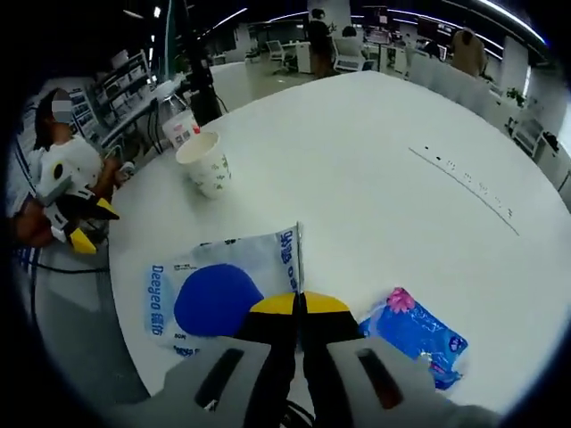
Work out how far the cup at (204, 163) is from the camera's viewpoint. (Unit: centimetres) Roughly is fine.
21 cm
I need the actual distance from the sachet at (413, 333) to the point at (132, 183), not the on-screen one. (Unit: centimetres) Roughly is fine.
61 cm
Looking at this photo, what's the depth of the packet at (215, 290), in centimetres? Roughly is fine.
17 cm
Who is nearer to the camera, the table at (374, 161) or the bottle at (181, 127)?
the bottle
Please report the distance between the lens and the sachet at (413, 333). (Unit: centimetres) Roughly is fine.
12 cm
From where this photo was taken, how far away is the point at (326, 284), in centimetres? Roughly is fine.
18 cm
